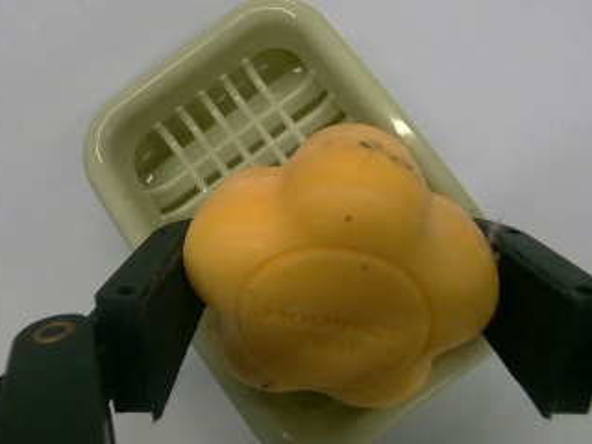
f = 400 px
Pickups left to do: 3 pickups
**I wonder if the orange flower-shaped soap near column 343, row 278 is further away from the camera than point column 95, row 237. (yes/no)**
no

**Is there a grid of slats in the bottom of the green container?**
Yes, a grid of slats is visible in the bottom.

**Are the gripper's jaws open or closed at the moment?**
The jaws are partly open, with one on each side of the orange object.

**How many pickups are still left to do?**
There are 3 pickups left to do.

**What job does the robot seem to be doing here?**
Moving soap to or from a dish

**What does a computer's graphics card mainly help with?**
Drawing images on the screen

